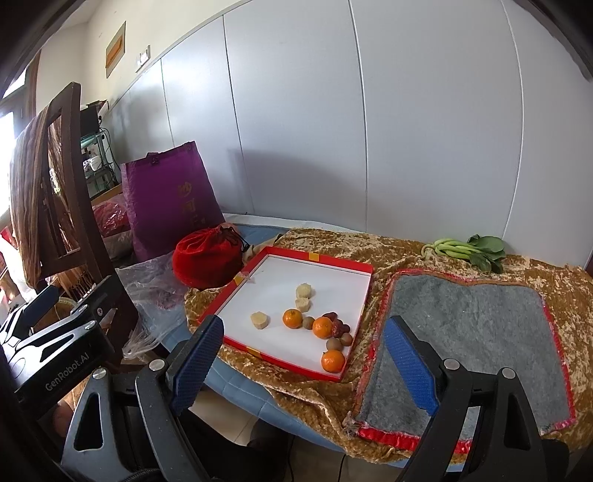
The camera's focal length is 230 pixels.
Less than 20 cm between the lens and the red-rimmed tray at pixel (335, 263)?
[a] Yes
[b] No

[b] No

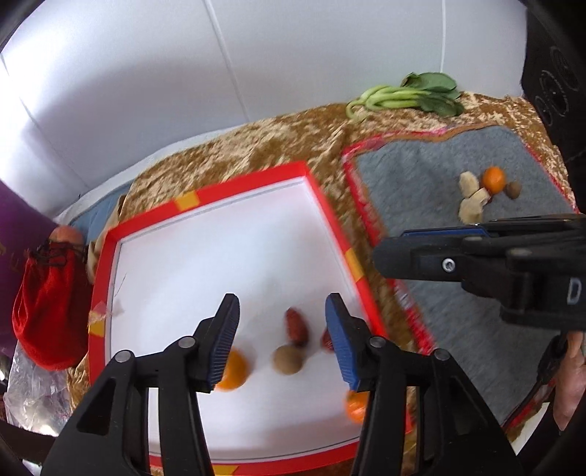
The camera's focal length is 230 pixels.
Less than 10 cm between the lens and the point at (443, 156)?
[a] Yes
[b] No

[b] No

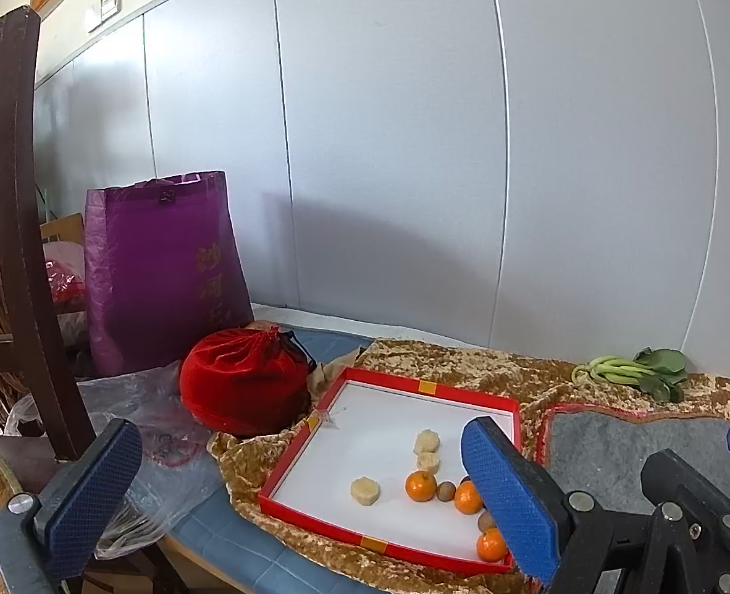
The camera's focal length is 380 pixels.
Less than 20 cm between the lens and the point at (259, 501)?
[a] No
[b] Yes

[a] No

